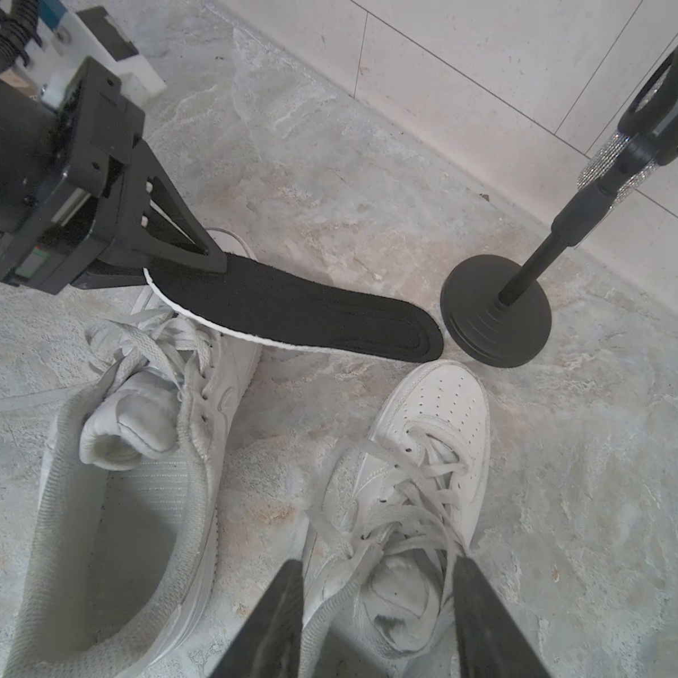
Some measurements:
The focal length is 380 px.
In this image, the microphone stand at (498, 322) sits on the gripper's right.
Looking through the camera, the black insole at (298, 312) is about 263 millimetres away.
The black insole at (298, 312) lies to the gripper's left.
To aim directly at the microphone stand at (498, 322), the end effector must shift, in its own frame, down.
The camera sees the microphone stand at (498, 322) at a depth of 375 millimetres.
